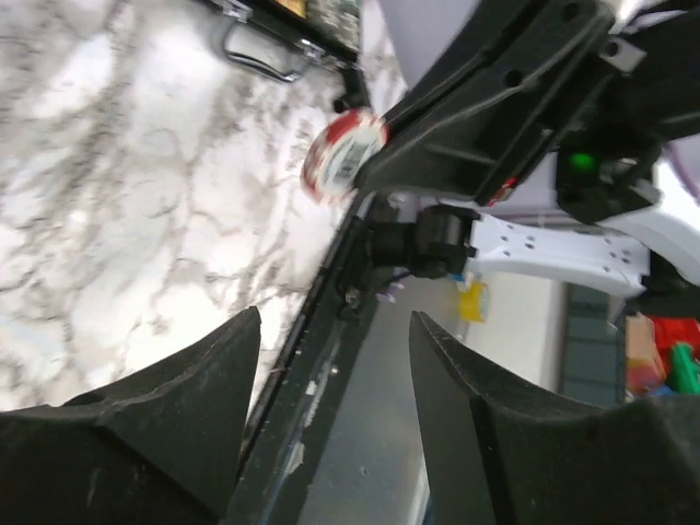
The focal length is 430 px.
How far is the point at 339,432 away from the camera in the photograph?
22.14 inches

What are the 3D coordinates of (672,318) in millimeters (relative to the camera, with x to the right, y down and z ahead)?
(347, 55, 460)

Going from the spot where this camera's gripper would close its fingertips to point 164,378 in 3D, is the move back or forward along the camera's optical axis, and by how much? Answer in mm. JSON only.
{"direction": "back", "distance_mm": 62}

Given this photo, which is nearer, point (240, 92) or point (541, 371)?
point (240, 92)

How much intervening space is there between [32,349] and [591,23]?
1.094 ft

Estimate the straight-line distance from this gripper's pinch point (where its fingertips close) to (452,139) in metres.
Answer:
0.11

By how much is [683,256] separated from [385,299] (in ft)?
1.24

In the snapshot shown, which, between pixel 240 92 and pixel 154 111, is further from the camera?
pixel 240 92

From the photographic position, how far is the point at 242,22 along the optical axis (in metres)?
0.37

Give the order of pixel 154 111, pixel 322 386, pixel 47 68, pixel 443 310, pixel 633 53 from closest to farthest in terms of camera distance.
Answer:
1. pixel 633 53
2. pixel 47 68
3. pixel 154 111
4. pixel 322 386
5. pixel 443 310

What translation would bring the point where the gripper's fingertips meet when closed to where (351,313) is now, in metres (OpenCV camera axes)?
(0.005, 0.041, 0.416)

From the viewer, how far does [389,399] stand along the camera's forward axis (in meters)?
0.70

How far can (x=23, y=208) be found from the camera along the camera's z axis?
24.6 cm

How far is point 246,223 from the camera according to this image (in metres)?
0.40

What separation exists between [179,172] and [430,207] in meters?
0.31

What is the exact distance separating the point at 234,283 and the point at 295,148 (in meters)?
0.17

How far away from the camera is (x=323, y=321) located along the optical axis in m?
0.52

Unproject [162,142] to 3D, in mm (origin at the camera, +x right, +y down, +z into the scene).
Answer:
(-144, -95, 322)

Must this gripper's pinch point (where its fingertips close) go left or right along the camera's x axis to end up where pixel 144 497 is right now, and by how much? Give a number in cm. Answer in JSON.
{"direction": "left", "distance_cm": 2.4}

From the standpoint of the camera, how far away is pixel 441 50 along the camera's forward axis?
66.4cm

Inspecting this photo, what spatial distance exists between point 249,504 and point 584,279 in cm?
43.2

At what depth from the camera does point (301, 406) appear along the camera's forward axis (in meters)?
0.49

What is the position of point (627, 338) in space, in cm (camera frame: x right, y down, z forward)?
(146.3, 37.8, 226.3)

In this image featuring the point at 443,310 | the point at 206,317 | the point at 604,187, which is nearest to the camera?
the point at 604,187

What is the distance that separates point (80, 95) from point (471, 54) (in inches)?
9.48

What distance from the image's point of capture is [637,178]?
0.29 m

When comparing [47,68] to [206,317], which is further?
[206,317]
